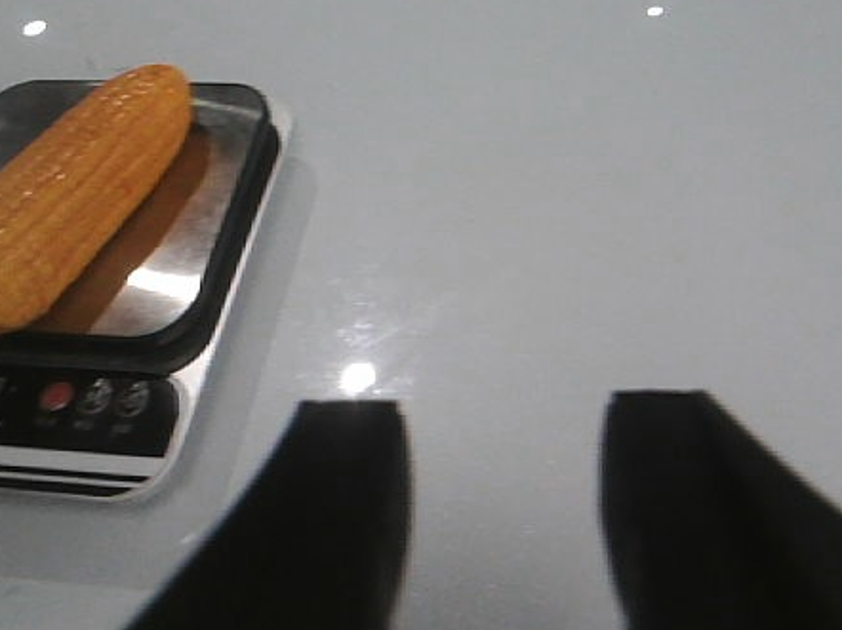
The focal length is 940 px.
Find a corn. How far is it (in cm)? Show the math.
Position in the image: (25, 233)
Edge pixels: (16, 156), (107, 238)
Apparent span = sqrt((107 - 16)^2 + (238 - 156)^2) = 122 px
Real span ≈ 4.4 cm
Depth = focal length * real span / apparent span = 940 * 4.4 / 122 = 33.9 cm
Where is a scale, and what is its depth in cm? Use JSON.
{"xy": [73, 404], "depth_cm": 34.2}
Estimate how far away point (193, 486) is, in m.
0.34
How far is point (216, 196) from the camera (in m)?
0.39
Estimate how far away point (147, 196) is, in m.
0.39
